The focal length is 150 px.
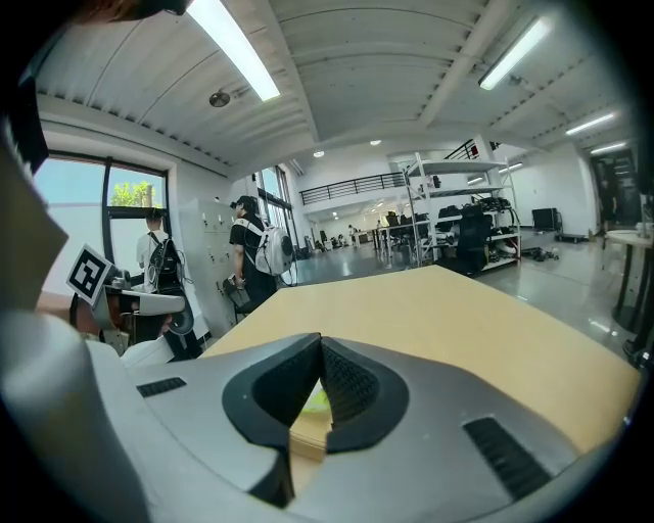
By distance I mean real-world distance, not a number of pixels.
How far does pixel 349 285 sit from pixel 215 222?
1914 millimetres

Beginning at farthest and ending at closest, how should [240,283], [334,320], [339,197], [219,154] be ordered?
[339,197], [219,154], [240,283], [334,320]

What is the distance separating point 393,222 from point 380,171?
5.906ft

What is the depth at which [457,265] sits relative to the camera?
4.827 feet

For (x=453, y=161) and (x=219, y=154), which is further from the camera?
(x=219, y=154)

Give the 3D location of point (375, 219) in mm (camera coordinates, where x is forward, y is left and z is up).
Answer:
(4654, -1585, 1319)

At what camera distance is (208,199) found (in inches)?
82.66

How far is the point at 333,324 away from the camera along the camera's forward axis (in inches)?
19.16

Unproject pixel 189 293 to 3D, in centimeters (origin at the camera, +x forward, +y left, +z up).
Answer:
(160.5, 175.8, -42.6)

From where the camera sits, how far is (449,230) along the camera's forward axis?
6.397ft

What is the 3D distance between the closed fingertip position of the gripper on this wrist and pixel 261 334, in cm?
47.6

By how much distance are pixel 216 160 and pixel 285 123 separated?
140.4 cm

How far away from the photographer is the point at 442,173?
200.0cm

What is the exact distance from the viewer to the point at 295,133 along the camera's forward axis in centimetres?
204.3

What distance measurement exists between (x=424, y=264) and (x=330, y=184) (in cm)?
368.6

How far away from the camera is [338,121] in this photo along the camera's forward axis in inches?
74.99

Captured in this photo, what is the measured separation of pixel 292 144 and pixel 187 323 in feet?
9.279

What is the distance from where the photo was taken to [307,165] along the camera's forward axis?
4577mm

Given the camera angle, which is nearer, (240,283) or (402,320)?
(402,320)

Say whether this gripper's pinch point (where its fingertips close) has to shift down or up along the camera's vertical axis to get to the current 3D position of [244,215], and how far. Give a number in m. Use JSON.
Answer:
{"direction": "up", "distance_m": 0.505}

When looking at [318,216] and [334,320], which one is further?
[318,216]

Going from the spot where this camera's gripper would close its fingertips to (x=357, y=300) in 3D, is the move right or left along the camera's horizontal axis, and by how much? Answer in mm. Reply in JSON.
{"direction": "right", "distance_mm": 140}

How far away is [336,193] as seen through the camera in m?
4.598

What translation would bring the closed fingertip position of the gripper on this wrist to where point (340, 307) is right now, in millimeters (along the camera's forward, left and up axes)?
(485, -68, -132)

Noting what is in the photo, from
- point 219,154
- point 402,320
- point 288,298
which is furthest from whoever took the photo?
point 219,154

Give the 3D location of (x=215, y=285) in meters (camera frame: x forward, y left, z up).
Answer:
(1.607, 1.311, -0.294)

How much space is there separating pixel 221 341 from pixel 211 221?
180.5 cm
